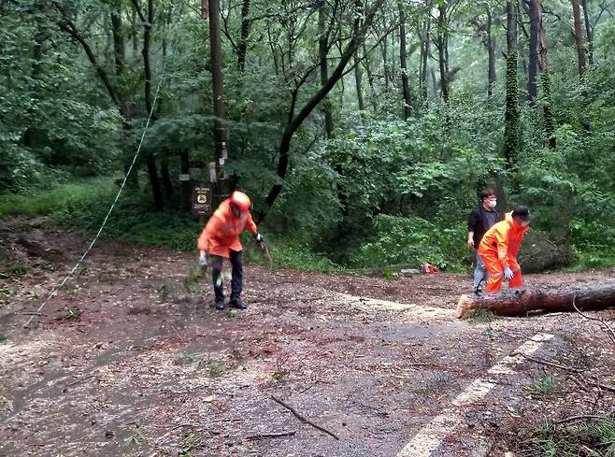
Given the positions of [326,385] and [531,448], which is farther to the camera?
[326,385]

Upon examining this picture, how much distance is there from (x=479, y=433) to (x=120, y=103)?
1414cm

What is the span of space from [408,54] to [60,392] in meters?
31.4

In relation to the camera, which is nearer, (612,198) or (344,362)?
(344,362)

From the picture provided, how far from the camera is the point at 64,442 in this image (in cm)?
415

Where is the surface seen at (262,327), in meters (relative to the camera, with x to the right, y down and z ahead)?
(-0.57, 1.24, 6.91)

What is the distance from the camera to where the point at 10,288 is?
29.9ft

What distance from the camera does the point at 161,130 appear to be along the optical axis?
42.3ft

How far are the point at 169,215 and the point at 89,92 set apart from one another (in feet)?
14.9

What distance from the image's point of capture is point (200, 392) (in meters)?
4.90

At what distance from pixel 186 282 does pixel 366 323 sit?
3270 mm

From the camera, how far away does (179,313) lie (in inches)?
306

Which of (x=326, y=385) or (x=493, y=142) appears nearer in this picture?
(x=326, y=385)

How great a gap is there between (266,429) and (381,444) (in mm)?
871

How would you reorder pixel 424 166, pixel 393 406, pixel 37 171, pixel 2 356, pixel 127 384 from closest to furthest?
pixel 393 406 → pixel 127 384 → pixel 2 356 → pixel 37 171 → pixel 424 166

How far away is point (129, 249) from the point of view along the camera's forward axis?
42.3ft

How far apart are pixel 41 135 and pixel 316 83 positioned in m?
11.6

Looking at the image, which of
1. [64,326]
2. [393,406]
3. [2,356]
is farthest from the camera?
[64,326]

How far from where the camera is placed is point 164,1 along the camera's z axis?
51.0ft

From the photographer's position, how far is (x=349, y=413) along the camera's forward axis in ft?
13.9

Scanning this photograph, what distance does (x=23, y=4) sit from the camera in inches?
469

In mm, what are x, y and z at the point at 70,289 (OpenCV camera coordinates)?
(-3974, 1019, 9234)

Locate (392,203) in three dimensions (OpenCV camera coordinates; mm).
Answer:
(2797, -834, 18203)
